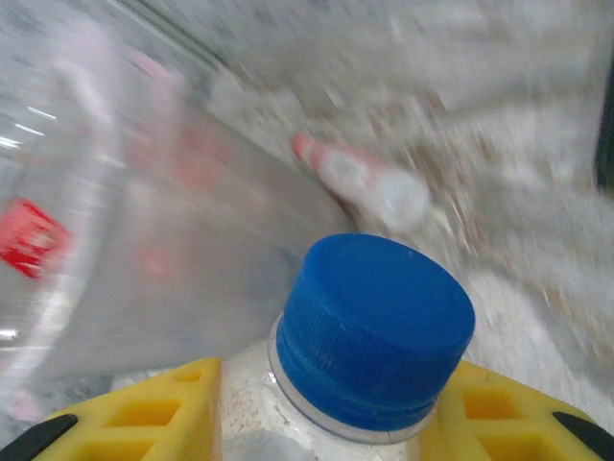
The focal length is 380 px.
What depth does the camera see point 313,301 at? No need to be exact. Spell it out. Six centimetres
Depth reading at point 266,419? No need to be exact. Spell it out. Seven centimetres
From the camera's point of view, which is nearer: point 486,105 or point 69,425? Point 69,425
Give me the depth of point 512,388. No need to be exact. Spell it out. Seven centimetres
